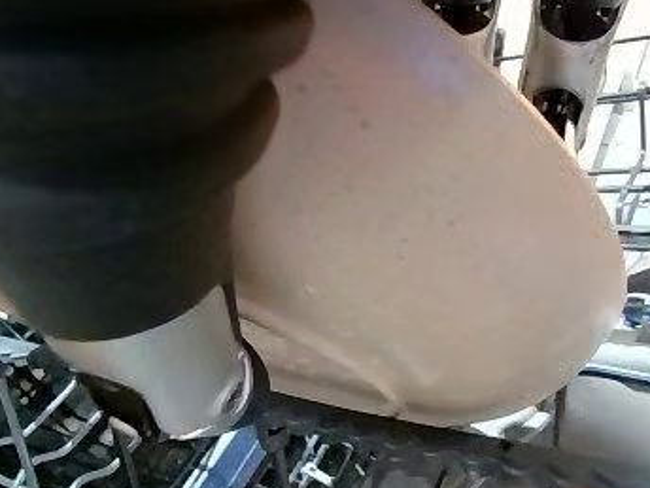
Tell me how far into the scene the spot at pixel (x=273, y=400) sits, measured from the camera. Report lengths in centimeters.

13 cm

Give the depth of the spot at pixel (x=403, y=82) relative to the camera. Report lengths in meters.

0.08 m

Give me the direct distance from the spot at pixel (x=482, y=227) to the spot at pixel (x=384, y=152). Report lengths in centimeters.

2 cm

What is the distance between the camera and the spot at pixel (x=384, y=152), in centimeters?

8 cm

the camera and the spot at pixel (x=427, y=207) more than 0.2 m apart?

no

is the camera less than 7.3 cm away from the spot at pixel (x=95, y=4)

yes

